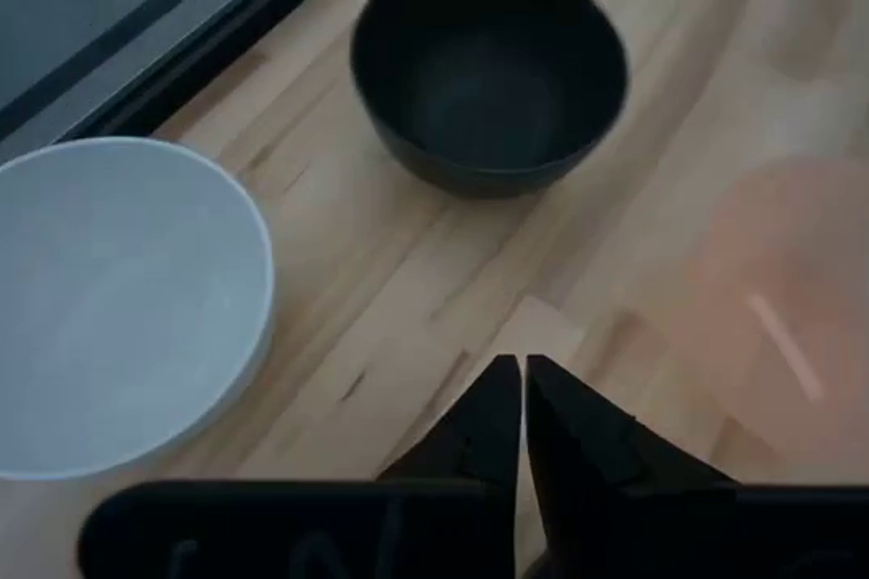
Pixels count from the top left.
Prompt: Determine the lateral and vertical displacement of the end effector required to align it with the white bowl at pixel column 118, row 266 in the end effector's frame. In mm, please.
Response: Shift 209 millimeters left and 26 millimeters down.

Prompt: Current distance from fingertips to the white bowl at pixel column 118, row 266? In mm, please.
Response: About 273 millimeters straight-line.

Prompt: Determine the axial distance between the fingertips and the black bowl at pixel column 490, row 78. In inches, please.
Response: Looks like 11 inches.

